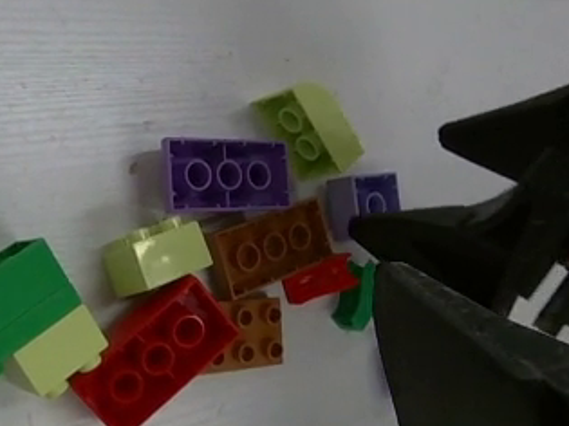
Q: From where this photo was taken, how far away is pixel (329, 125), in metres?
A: Depth: 0.336 metres.
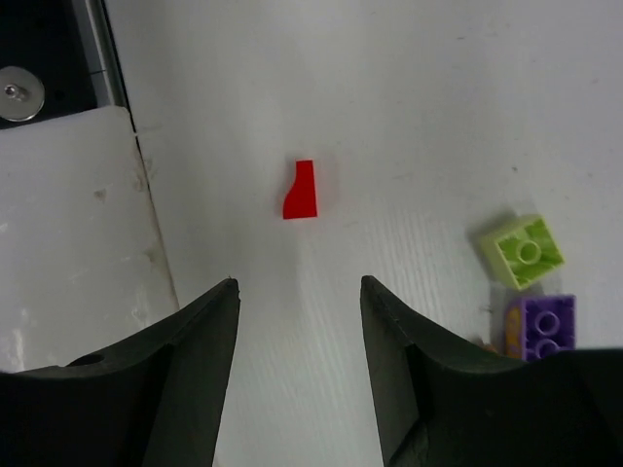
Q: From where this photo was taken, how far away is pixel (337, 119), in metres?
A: Depth: 0.225 metres.
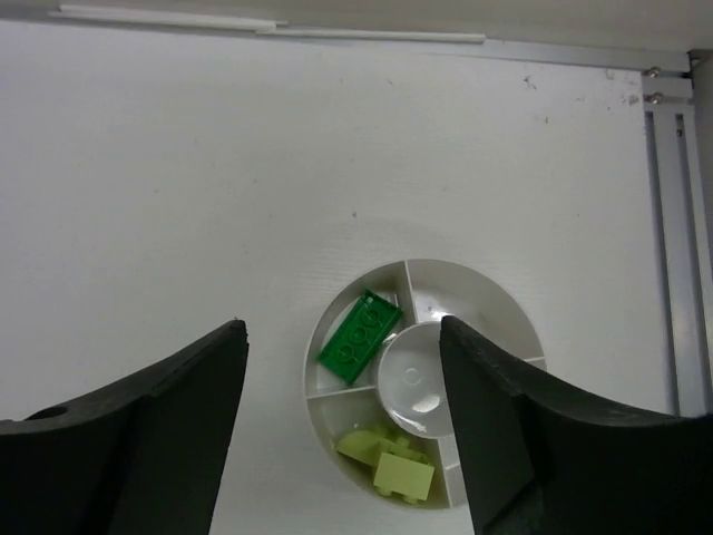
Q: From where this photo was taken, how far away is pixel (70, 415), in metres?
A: Depth: 0.072 metres.
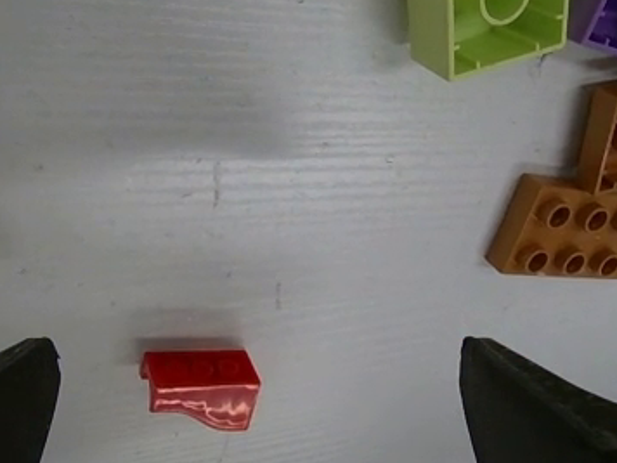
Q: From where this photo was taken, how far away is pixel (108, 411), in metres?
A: Depth: 0.199 metres.
